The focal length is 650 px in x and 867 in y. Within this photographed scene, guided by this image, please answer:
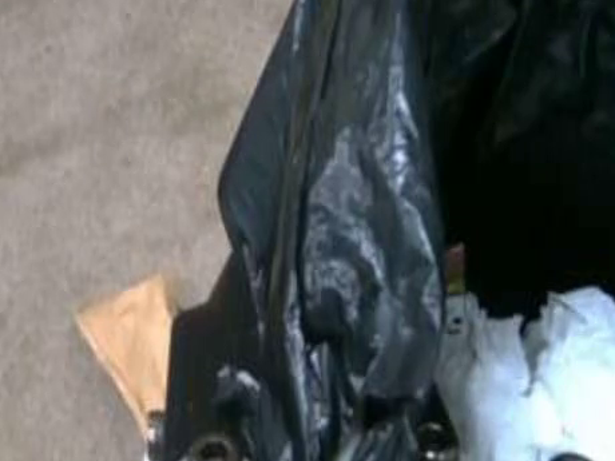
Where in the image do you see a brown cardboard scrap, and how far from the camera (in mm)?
(130, 337), 391 mm

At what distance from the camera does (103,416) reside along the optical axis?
43.5cm

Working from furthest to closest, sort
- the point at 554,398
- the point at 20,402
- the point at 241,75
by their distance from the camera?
the point at 241,75 > the point at 20,402 > the point at 554,398

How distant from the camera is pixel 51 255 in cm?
50.6

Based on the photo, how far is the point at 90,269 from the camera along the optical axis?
501mm

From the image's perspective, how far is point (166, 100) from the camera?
605 mm

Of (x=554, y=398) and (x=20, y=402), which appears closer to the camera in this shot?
(x=554, y=398)

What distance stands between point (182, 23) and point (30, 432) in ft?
1.193

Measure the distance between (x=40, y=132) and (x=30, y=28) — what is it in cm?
12.6

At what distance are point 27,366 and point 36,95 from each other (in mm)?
238

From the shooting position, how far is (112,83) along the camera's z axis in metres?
0.615

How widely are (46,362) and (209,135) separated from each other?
21.5 centimetres

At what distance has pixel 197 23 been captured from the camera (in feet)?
2.185

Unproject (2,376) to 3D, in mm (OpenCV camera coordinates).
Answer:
(-227, 81, 447)

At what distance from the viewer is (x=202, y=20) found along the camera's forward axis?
0.669 metres

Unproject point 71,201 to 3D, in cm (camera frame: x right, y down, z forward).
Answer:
(-20.4, -2.0, 53.7)

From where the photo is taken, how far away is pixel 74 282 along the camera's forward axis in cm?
49.2
